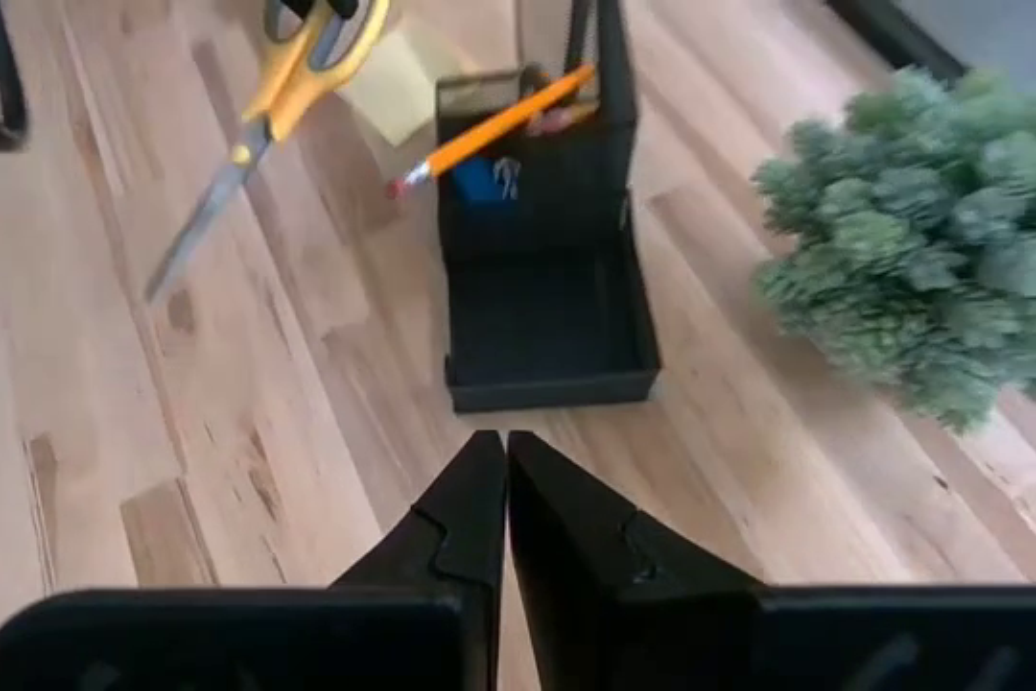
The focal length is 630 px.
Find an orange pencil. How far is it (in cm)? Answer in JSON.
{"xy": [490, 131], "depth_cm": 25.6}
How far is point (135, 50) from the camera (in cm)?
47.5
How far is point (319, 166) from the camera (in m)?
0.413
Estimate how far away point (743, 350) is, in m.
0.334
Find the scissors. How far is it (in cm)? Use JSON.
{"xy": [307, 70], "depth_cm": 27.7}
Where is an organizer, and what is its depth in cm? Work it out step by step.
Position in the image: (553, 346)
Opposite edges: (437, 210), (629, 198)
Size in the image = √((629 − 437)² + (210 − 198)²) = 192 px
Actual size ≈ 10.1 cm
Distance from the camera = focal length × actual size / size in the image = 630 × 10.1 / 192 = 33.1 cm
